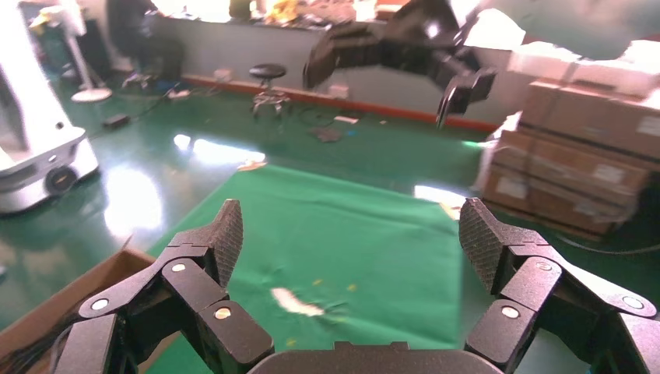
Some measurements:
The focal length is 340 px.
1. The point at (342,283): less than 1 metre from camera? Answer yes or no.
yes
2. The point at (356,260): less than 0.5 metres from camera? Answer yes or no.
no
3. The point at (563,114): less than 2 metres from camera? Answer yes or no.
yes
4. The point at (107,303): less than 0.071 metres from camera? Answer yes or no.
no
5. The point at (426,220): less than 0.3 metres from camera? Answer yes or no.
no
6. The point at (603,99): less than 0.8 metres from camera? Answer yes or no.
no
